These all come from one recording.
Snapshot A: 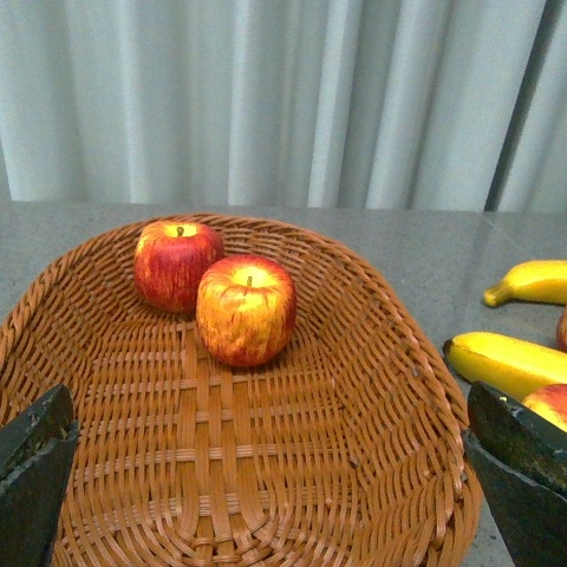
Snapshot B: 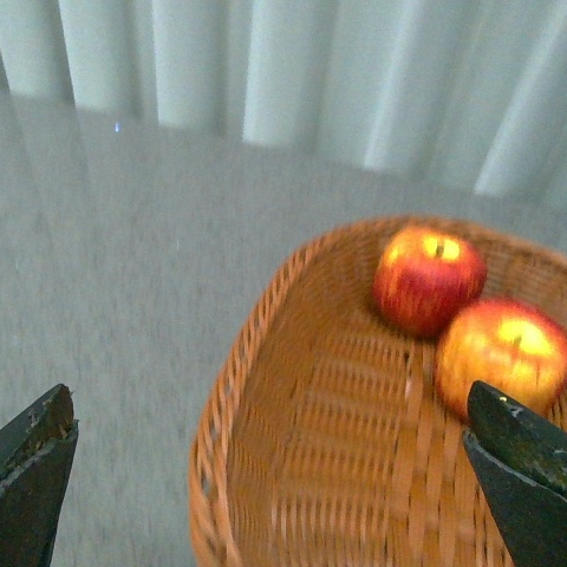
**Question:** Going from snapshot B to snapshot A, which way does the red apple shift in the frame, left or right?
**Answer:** left

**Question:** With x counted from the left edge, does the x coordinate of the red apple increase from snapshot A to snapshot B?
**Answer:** yes

